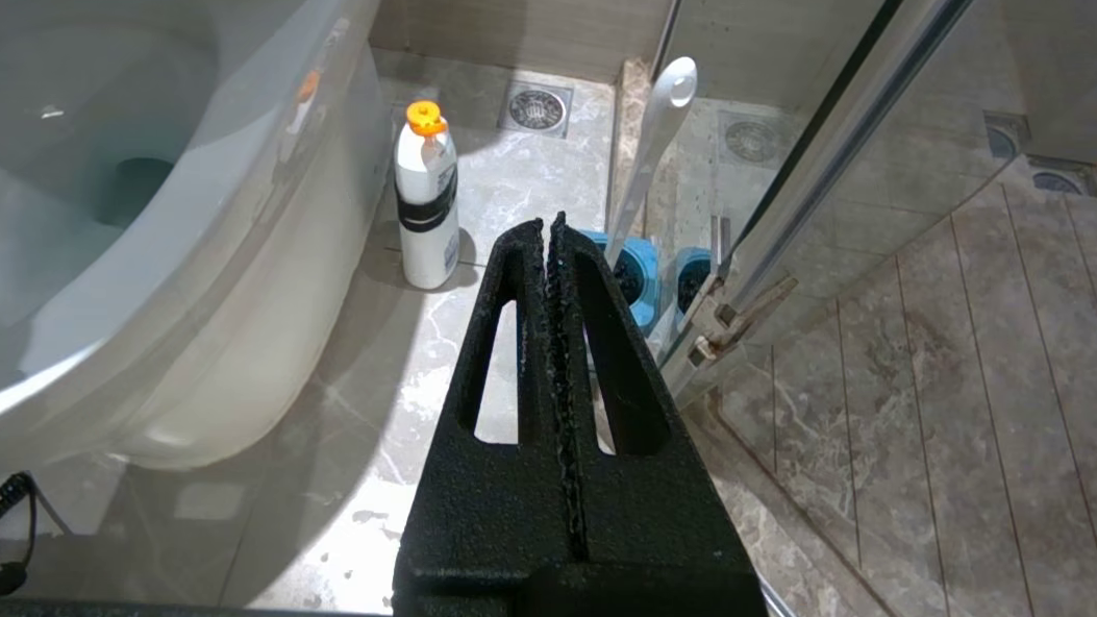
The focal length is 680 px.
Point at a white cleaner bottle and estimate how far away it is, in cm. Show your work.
Location: (426, 199)
Edge pixels: (396, 196), (457, 194)
Apparent size = sqrt((457 - 396)^2 + (196 - 194)^2) = 61 px
True size: about 5.9 cm
Depth = focal length * true size / apparent size = 680 * 5.9 / 61 = 65.8 cm
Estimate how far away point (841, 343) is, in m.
0.672
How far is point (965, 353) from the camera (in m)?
0.668
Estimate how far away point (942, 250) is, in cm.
73.2
